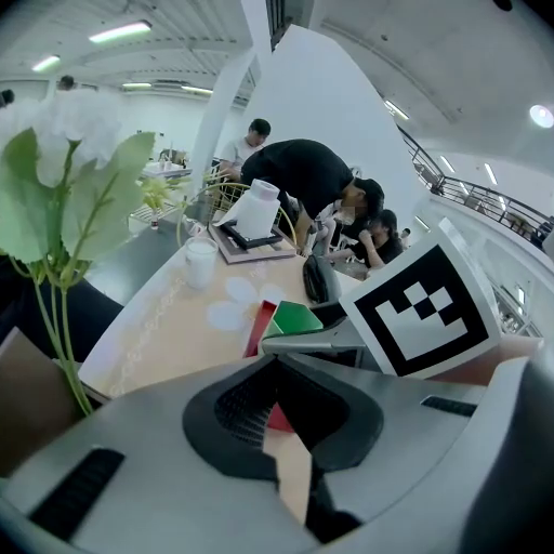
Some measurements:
[INFO] the cup at (201, 251) est. width: 4.6 centimetres.
[INFO] the cup at (201, 251) observed depth: 25.0 centimetres.
[INFO] the cup at (201, 251) actual length: 9.0 centimetres.
